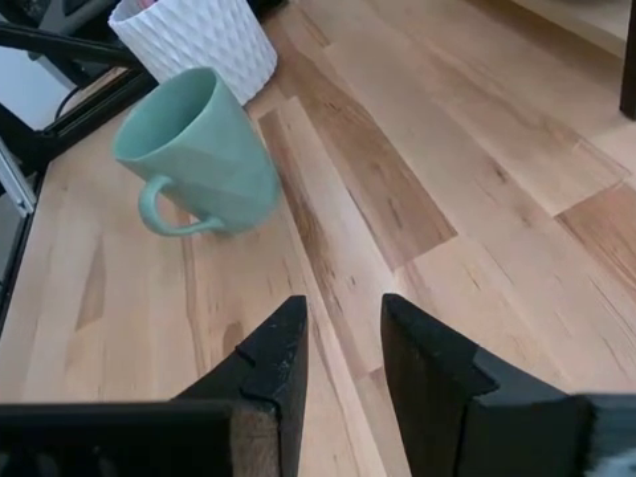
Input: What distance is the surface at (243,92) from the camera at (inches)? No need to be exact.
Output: Approximately 17 inches.
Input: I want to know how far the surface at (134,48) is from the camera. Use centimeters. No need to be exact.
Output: Approximately 39 centimeters.
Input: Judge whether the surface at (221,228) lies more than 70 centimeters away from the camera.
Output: No.
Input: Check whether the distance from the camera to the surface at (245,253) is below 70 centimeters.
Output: Yes.
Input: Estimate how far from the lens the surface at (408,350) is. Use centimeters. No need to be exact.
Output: Approximately 8 centimeters.
